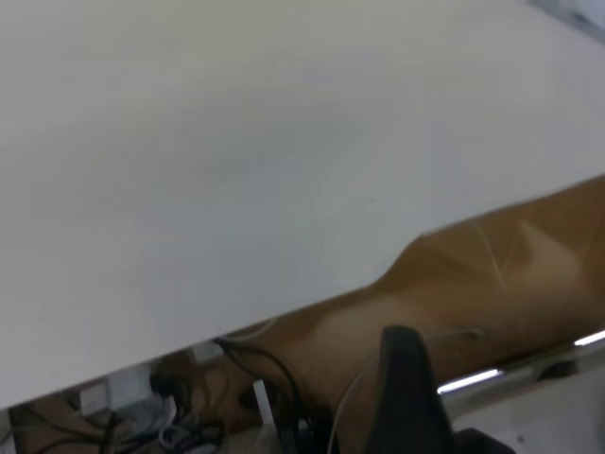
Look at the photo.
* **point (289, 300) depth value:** 18 inches
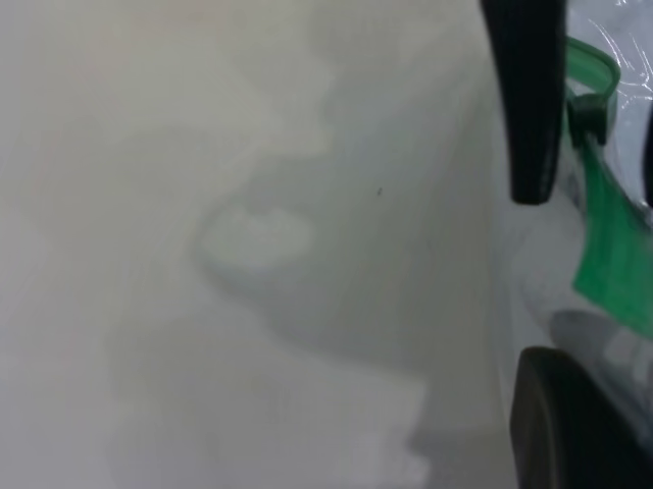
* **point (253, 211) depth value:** 11 inches
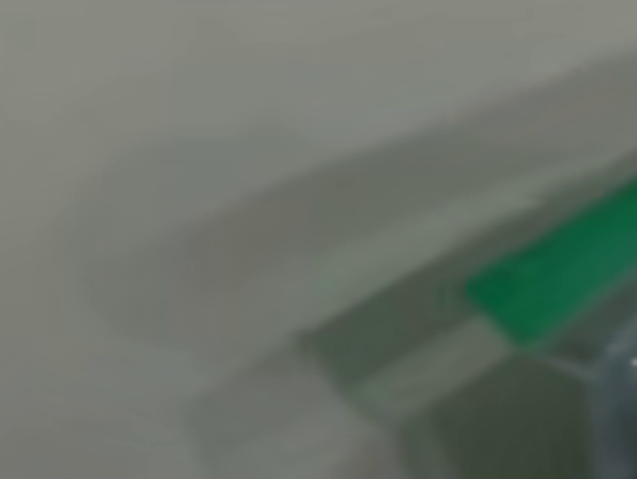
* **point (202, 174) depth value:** 7 inches
